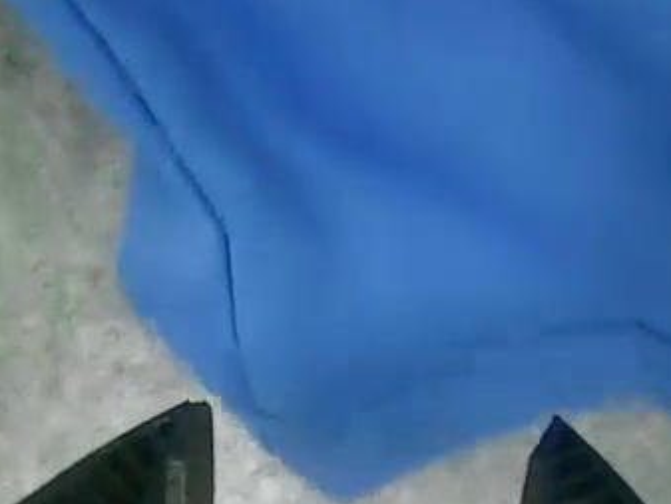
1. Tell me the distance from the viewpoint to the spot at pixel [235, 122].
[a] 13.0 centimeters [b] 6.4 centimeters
[a]
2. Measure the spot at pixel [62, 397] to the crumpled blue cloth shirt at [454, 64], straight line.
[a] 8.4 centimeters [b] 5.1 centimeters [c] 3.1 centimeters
[a]
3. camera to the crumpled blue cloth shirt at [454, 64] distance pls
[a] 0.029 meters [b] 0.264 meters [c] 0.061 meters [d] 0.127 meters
[d]
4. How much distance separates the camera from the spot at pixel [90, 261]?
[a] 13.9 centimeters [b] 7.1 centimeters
[a]
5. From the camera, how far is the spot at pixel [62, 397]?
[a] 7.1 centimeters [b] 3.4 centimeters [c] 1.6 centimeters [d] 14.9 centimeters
[d]
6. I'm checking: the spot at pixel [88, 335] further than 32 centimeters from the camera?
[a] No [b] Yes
[a]
